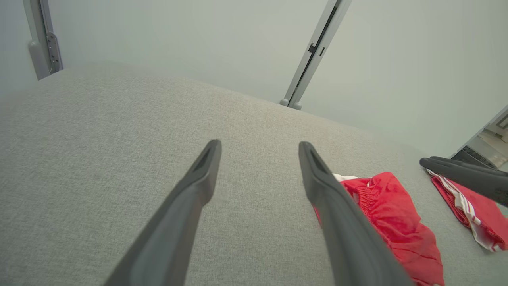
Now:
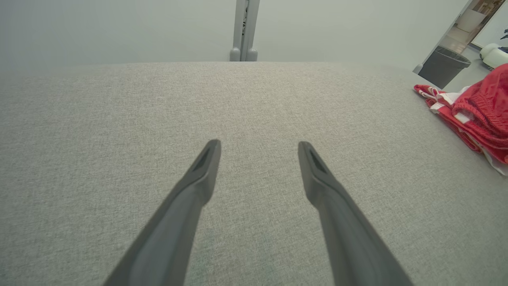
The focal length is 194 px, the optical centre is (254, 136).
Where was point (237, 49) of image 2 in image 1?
[287, 100]
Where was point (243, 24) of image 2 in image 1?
[299, 80]
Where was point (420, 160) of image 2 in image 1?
hidden
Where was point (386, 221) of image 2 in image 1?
hidden
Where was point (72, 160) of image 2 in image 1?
[191, 126]
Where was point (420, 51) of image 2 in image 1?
[448, 146]
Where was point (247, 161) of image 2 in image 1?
[286, 162]
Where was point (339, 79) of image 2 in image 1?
[362, 140]
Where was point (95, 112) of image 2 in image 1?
[204, 107]
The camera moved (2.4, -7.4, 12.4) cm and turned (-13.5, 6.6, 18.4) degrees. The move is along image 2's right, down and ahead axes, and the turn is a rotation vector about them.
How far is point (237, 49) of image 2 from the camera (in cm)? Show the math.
Match in image 1: (287, 100)
Lens distortion: small
With the camera's turn undone = (287, 100) rotated by (13.5, -6.6, -18.4) degrees = (245, 45)
Disparity in x = 245 − 237 = 8 px, too small to triangulate
Depth by eye ≈ 72.5 cm
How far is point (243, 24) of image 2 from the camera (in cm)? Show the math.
Match in image 1: (299, 80)
Lens distortion: small
With the camera's turn undone = (299, 80) rotated by (13.5, -6.6, -18.4) degrees = (250, 19)
Disparity in x = 250 − 243 = 7 px, too small to triangulate
Depth by eye ≈ 67.7 cm
